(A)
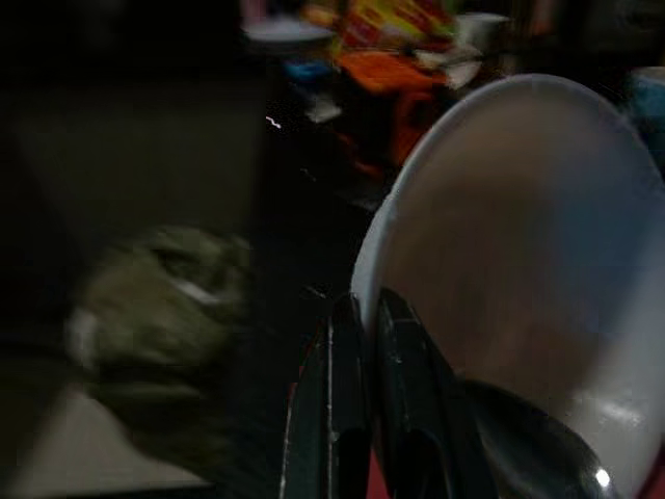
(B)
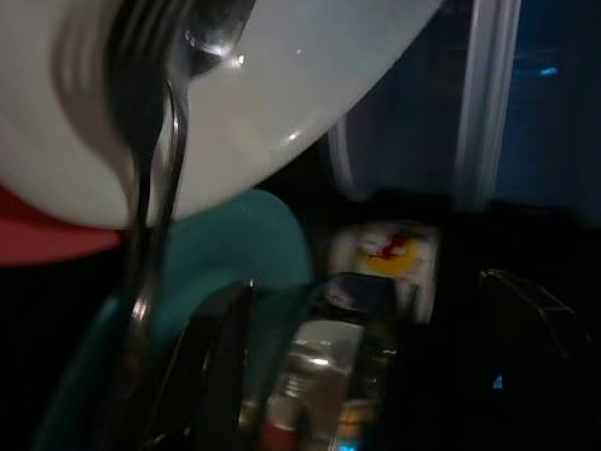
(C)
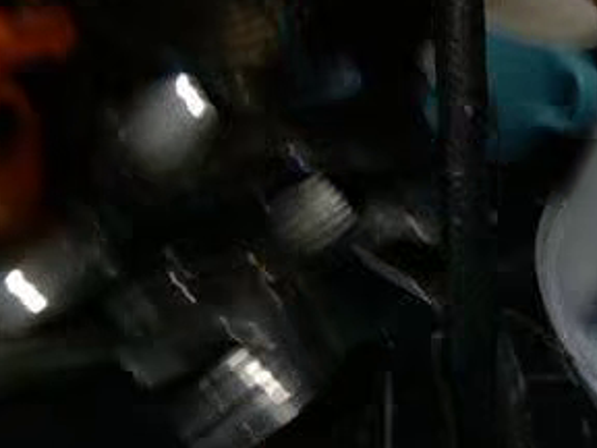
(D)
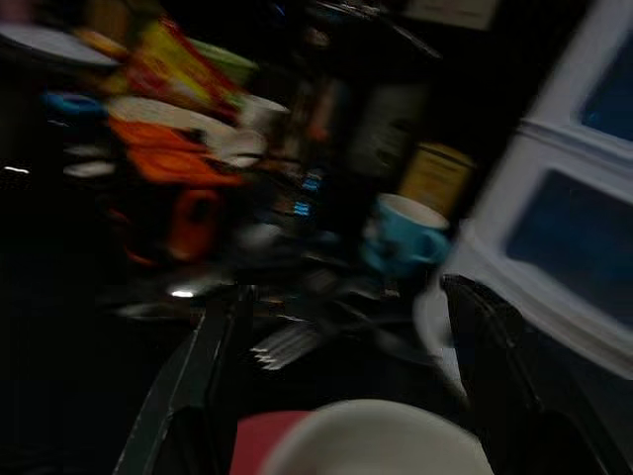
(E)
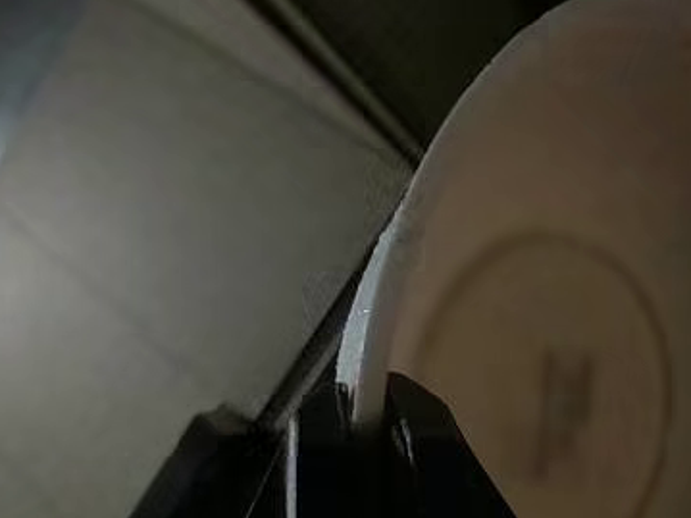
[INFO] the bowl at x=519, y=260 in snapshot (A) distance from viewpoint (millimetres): 157
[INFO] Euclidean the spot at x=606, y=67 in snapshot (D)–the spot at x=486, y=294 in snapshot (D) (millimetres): 243
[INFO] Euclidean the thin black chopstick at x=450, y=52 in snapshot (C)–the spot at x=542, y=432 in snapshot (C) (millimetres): 48
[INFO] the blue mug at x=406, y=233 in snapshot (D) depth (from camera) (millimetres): 426
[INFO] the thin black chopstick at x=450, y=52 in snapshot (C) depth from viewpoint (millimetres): 101
